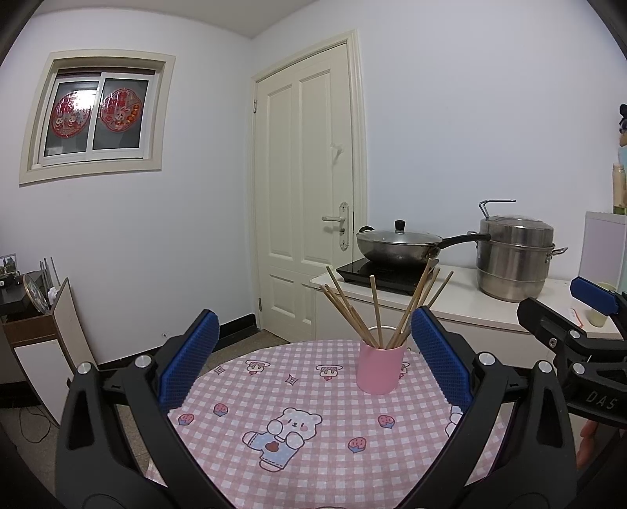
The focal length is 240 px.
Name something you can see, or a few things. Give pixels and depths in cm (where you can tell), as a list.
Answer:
- pink checked cloth [305,438]: 27.4 cm
- pink cup [379,369]: 35.8 cm
- low shelf [43,333]
- closed door [309,188]: 140.2 cm

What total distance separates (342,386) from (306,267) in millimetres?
1116

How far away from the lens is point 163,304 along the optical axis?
1.355 m

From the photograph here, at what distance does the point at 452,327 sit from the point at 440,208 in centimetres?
59.6

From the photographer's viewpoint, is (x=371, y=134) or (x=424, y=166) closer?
(x=424, y=166)

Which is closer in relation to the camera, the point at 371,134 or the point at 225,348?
the point at 371,134

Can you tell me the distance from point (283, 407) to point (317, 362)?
0.148 metres

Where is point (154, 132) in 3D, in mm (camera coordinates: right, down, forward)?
(-1031, -697, 1184)

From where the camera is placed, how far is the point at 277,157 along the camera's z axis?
5.059ft

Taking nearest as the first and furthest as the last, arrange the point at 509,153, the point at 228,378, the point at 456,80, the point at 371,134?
the point at 228,378 < the point at 509,153 < the point at 456,80 < the point at 371,134

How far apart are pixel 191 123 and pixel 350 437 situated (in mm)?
1802

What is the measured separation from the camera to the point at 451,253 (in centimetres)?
95.0

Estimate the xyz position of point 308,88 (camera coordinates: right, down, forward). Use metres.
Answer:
(-0.045, -0.959, 1.303)

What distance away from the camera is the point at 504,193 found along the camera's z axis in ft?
2.479

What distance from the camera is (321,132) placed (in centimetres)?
129.5

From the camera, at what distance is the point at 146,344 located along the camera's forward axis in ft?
4.064

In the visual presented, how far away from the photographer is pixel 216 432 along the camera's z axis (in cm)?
26.6

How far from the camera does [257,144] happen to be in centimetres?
165.8
